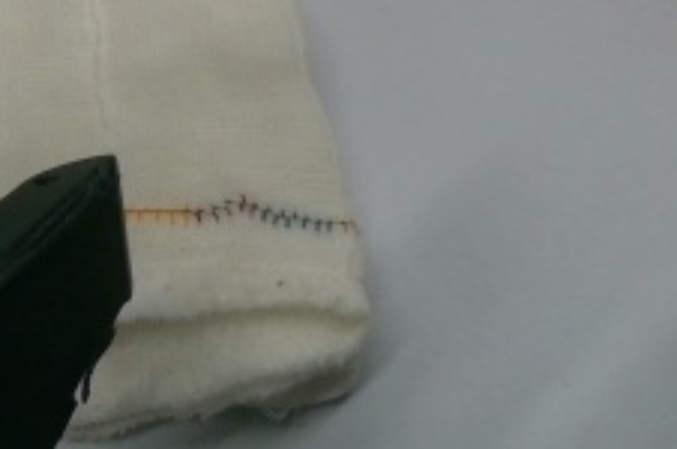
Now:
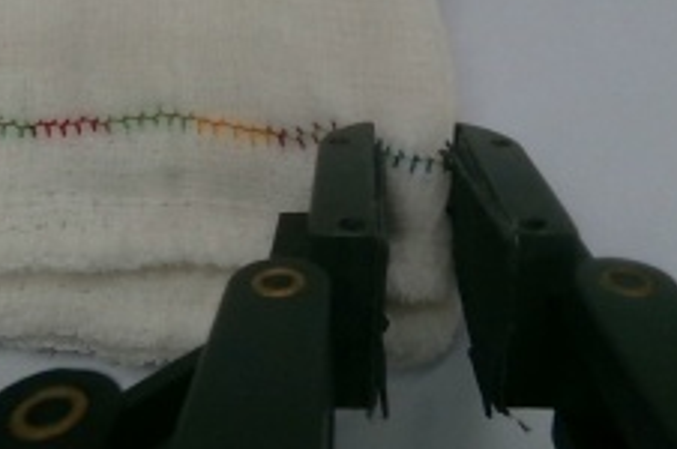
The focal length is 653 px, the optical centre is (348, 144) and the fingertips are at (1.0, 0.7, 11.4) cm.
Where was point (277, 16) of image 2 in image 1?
[191, 121]
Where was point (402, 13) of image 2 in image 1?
[294, 109]
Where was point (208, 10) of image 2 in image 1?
[134, 125]
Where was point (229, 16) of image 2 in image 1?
[151, 127]
